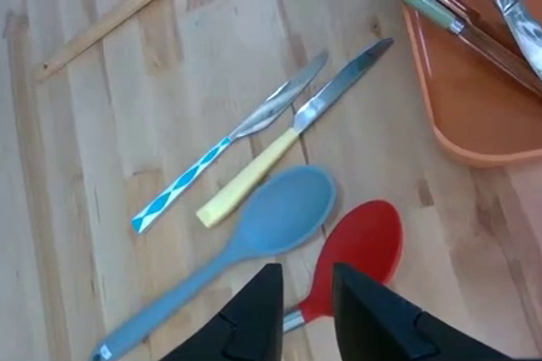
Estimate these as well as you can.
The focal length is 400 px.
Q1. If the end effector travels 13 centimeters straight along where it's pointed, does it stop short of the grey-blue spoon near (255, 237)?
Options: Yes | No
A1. Yes

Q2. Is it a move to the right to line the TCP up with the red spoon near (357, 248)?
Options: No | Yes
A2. Yes

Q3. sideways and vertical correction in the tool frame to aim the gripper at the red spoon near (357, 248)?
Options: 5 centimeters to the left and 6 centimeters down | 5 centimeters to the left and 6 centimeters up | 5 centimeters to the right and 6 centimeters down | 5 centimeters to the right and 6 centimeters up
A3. 5 centimeters to the right and 6 centimeters down

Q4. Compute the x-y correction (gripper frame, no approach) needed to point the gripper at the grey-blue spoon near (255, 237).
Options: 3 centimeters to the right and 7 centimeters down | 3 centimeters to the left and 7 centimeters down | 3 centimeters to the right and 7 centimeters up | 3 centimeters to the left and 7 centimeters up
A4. 3 centimeters to the left and 7 centimeters down

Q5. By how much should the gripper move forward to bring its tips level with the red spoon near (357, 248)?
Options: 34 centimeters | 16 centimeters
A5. 16 centimeters

